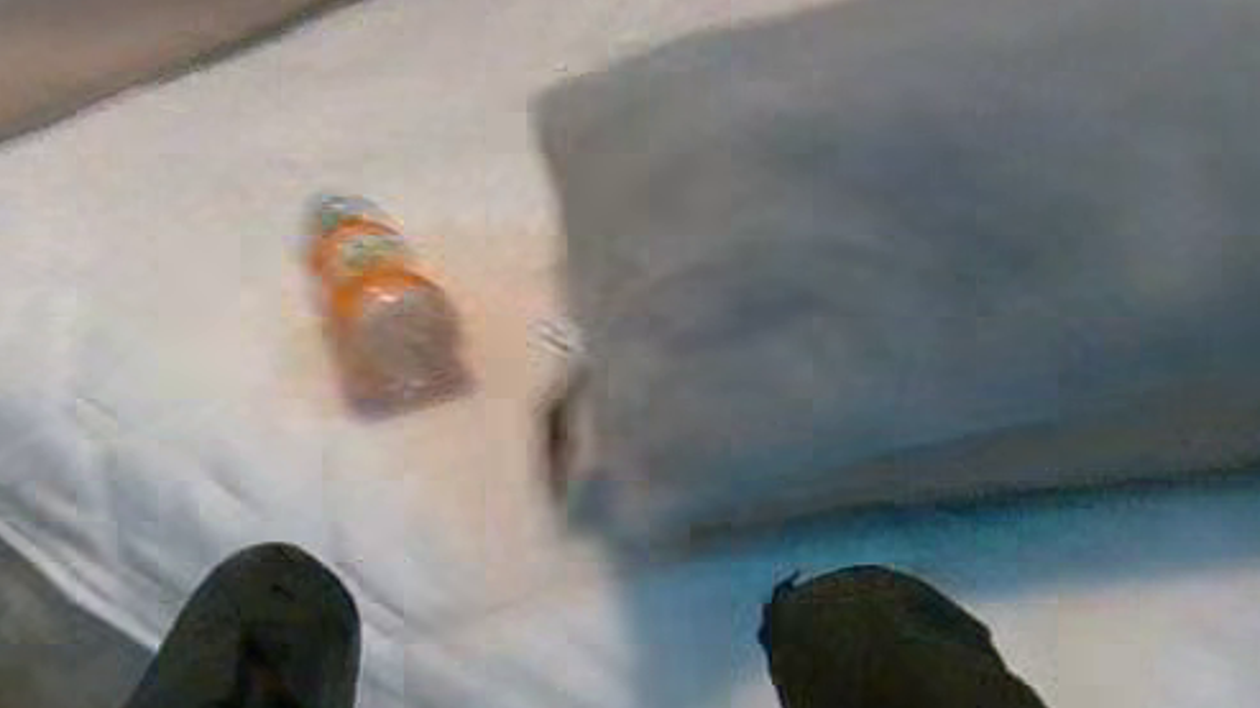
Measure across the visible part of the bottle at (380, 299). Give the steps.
True size ≈ 5.3 cm
Endpoints: (319, 319), (436, 282)
Size in the image = sqrt((436 - 319)^2 + (319 - 282)^2) = 123 px
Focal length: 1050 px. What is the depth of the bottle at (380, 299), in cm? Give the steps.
Distance = focal length * true size / size in the image = 1050 * 5.3 / 123 = 45.2 cm
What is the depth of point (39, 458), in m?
0.475
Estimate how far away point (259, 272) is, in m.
0.540
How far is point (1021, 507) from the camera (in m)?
0.364
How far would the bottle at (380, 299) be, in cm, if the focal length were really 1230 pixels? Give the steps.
Distance = focal length * true size / size in the image = 1230 * 5.3 / 123 = 53.0 cm
